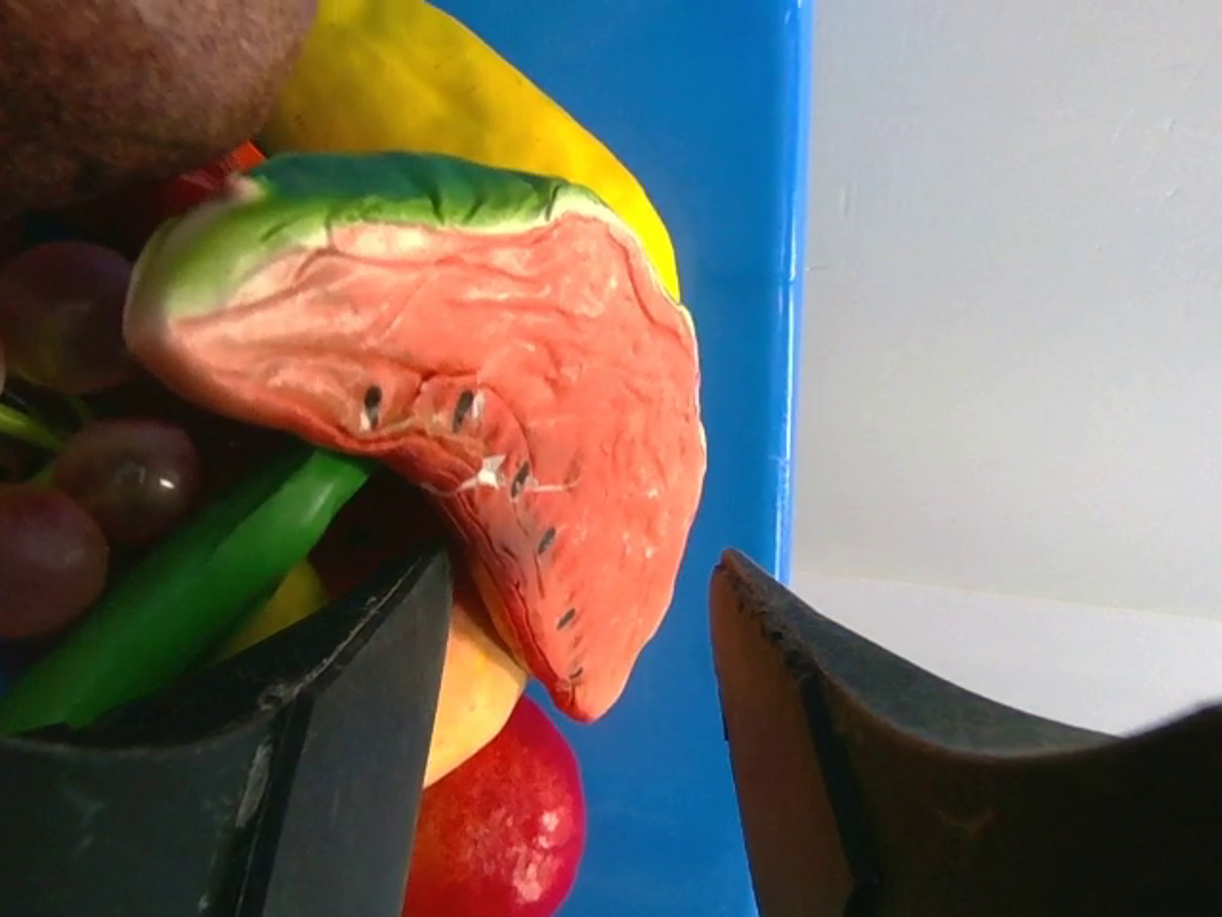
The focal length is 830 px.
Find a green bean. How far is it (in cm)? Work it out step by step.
Location: (180, 600)
Endpoints: (144, 562), (216, 639)
Apparent span = sqrt((216 - 144)^2 + (639 - 562)^2) = 105 px
Actual span: about 1.4 cm
Depth = focal length * actual span / apparent span = 830 * 1.4 / 105 = 11.1 cm
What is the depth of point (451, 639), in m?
0.155
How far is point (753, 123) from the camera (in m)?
0.204
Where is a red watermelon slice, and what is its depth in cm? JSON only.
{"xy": [405, 306], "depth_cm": 9.5}
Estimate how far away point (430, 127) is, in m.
0.149
